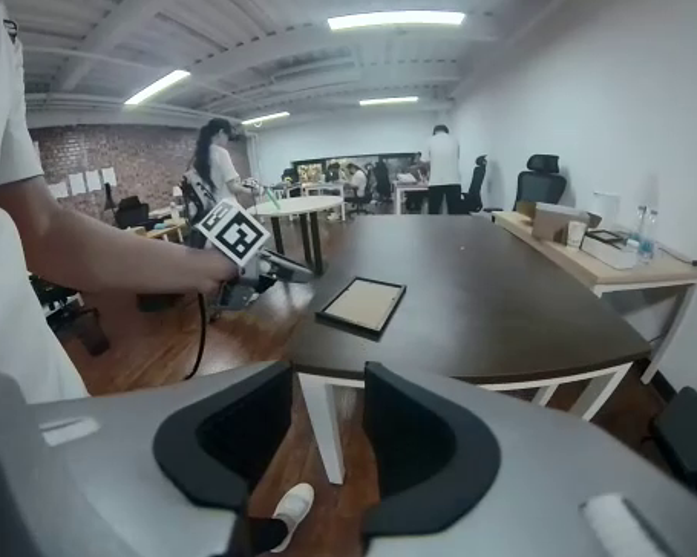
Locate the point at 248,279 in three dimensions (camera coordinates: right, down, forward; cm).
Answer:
(-14.2, 0.2, 31.4)

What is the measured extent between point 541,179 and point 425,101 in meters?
3.655

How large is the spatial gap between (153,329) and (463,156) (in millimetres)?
4952

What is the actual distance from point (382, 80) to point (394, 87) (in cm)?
85.5

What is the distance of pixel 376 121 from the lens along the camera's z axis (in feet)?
13.953

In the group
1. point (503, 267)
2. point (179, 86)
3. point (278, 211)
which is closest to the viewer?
point (503, 267)

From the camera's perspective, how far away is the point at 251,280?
31.9 cm

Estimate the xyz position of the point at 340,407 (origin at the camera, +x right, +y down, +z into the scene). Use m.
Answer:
(-0.030, 0.612, 1.032)

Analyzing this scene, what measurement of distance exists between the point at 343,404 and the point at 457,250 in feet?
2.783

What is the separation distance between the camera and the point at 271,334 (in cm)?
148.4

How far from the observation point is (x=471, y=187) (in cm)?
298.9

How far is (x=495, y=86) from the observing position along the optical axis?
206.8 centimetres

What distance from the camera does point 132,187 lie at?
2.485 meters

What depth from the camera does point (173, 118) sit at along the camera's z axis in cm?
282.7

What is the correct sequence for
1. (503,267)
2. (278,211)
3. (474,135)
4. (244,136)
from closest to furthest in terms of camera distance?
(503,267) < (278,211) < (474,135) < (244,136)

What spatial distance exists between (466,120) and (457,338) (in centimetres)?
431.7

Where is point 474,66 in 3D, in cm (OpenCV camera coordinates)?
(191.4, -304.4, 239.9)

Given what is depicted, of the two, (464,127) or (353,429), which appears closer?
(353,429)

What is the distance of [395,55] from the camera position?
8.737ft

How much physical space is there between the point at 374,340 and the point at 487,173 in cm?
347.6

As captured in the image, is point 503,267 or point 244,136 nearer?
point 503,267

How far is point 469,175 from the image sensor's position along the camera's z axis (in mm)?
3501

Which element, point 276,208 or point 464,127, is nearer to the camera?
point 276,208
